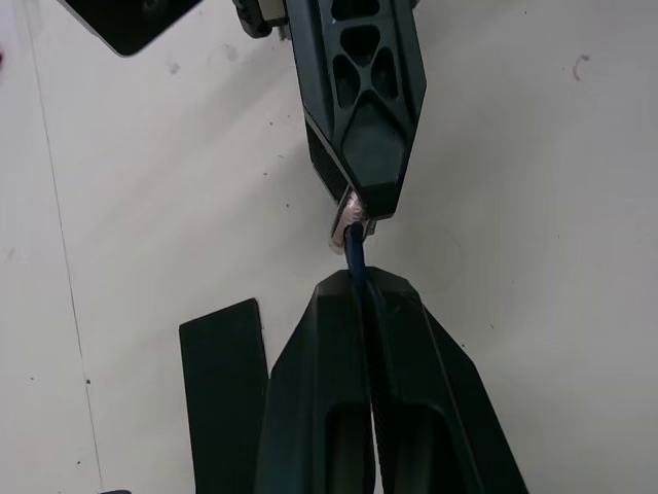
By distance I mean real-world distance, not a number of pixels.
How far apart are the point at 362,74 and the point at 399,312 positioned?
0.159ft

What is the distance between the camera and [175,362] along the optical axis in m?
0.244

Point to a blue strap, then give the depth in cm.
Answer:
(356, 247), 9.5 cm

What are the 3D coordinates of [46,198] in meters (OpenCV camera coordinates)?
(-0.253, -0.043, 0.360)

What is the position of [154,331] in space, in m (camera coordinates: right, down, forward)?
(-0.111, 0.054, 0.257)

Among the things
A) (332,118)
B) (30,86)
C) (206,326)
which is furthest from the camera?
(30,86)

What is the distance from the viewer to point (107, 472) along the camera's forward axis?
25.1cm

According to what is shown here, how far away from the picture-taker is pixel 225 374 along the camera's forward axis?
0.220m

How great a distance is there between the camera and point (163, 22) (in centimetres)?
12.8

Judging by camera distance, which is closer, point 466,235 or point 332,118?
point 332,118

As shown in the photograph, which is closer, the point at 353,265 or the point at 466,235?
the point at 353,265

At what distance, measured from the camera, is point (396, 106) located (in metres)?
0.084

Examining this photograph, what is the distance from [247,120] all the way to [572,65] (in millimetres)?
173

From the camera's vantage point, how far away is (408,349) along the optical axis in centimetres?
6.6

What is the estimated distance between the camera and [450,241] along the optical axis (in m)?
0.169

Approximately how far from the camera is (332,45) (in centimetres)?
8.4

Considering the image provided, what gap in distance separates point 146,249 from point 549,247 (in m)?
0.242

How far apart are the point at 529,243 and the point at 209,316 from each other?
17.1 centimetres
